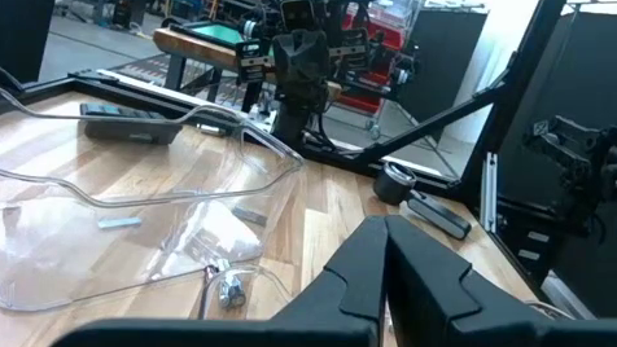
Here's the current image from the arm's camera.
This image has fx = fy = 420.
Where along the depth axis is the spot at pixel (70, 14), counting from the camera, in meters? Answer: 5.794 meters
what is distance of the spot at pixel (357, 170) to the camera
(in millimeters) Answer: 784 millimeters
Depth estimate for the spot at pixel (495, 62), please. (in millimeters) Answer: 3704 millimeters
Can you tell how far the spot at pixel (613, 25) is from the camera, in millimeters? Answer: 2174 millimeters
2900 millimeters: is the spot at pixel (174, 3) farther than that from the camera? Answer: yes
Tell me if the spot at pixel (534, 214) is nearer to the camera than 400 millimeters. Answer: no
